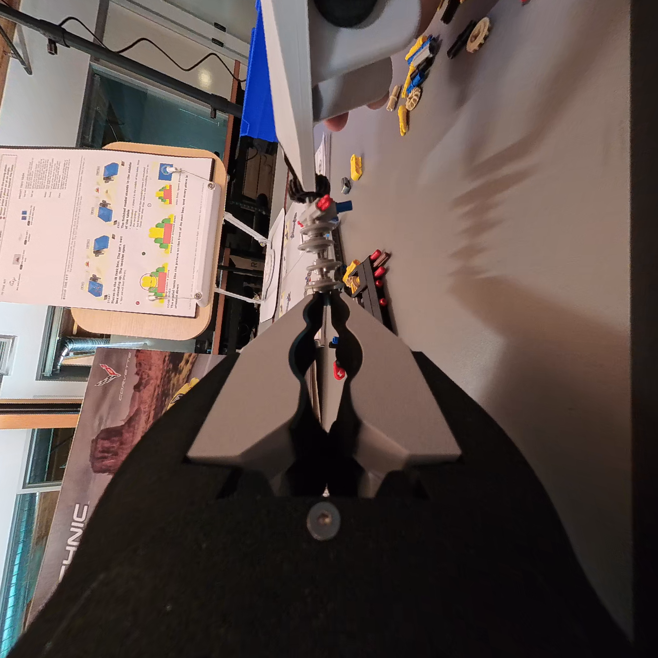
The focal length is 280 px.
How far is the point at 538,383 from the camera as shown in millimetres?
101

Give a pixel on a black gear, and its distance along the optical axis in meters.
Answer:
(299, 195), 0.132 meters

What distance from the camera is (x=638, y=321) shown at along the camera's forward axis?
68 millimetres

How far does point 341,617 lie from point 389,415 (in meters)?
0.042

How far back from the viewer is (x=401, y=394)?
0.081 metres

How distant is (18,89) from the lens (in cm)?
293.3

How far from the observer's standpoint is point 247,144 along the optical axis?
1858 millimetres

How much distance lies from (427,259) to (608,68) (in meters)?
0.091

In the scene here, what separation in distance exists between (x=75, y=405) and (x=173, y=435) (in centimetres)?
168.8

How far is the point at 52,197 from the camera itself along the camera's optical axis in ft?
1.603

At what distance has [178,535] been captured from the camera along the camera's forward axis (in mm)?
48

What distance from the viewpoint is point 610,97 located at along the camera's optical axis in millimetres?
91

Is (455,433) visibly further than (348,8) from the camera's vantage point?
No

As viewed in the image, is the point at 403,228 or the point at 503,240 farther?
the point at 403,228

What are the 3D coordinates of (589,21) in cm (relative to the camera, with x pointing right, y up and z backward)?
(9.3, 11.0, -9.8)

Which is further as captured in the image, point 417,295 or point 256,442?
point 417,295

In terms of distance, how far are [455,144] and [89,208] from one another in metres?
0.602

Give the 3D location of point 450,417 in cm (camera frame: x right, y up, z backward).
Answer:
(3.3, -2.4, -7.4)
